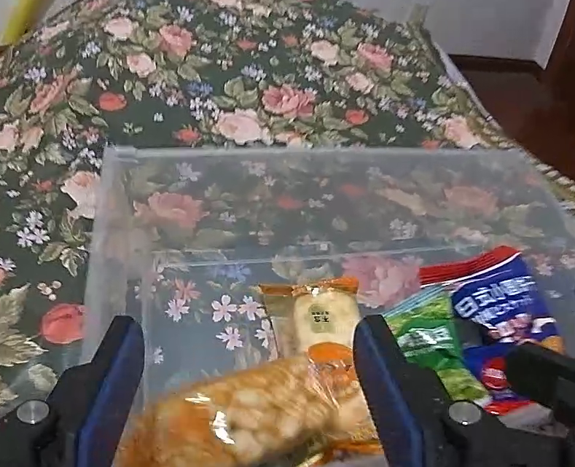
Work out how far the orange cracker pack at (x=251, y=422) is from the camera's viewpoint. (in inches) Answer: 5.8 in
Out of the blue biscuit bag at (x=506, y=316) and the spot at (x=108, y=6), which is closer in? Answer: the blue biscuit bag at (x=506, y=316)
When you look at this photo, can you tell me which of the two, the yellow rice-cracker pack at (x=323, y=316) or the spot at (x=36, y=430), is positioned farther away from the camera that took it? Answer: the yellow rice-cracker pack at (x=323, y=316)
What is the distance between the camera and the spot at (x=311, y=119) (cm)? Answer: 46.4 cm
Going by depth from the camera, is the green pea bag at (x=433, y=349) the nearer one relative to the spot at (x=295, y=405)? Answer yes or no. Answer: no
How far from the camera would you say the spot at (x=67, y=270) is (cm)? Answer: 23.7 cm
